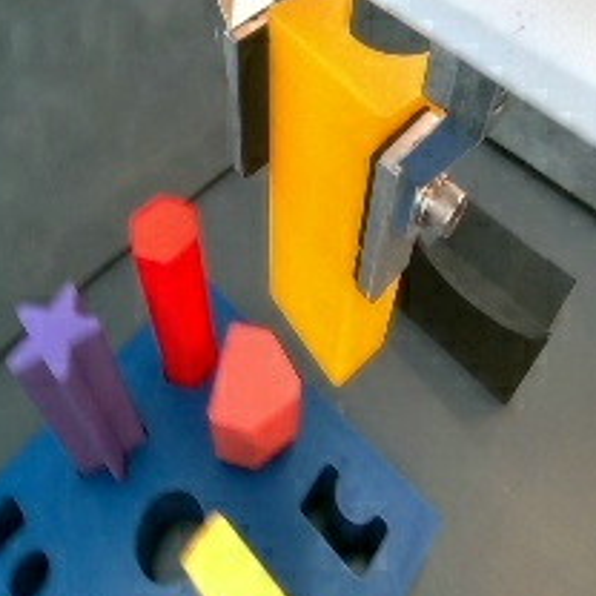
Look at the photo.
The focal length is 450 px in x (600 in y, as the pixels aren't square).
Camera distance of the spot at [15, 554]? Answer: 0.263 m
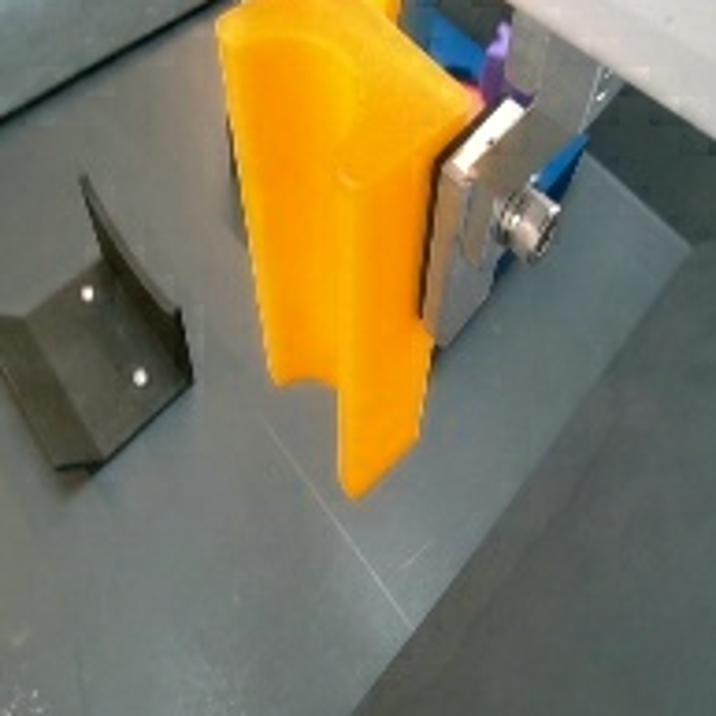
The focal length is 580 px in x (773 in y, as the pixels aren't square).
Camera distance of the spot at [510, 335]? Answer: 0.486 m
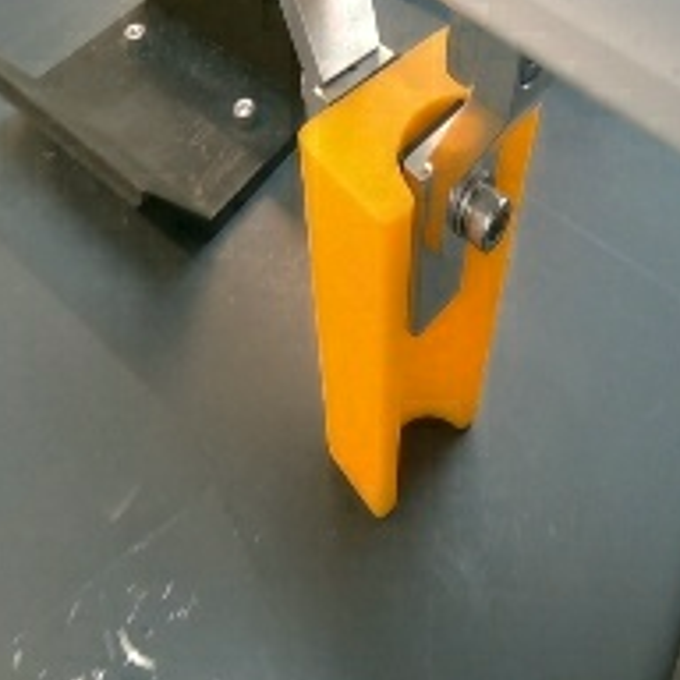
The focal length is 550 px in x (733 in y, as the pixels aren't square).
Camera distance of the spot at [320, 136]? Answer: 0.131 m
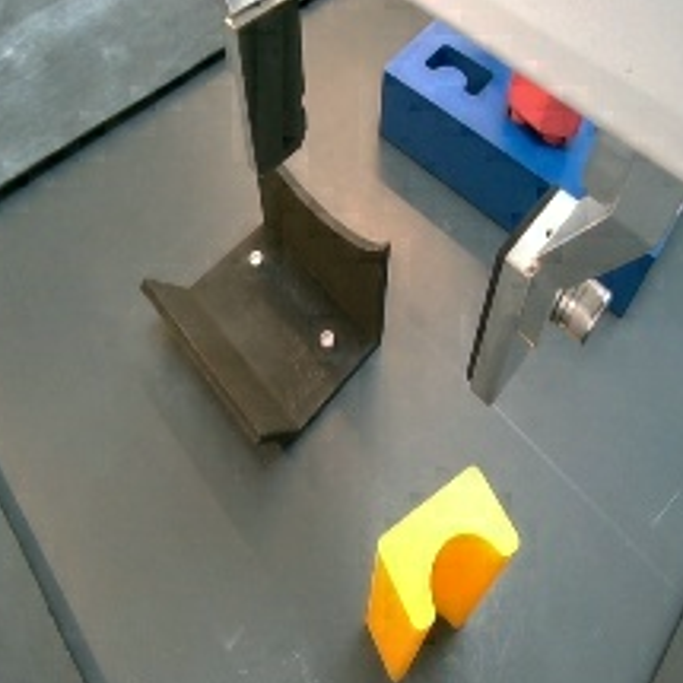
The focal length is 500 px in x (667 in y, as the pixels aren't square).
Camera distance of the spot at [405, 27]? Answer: 0.513 m
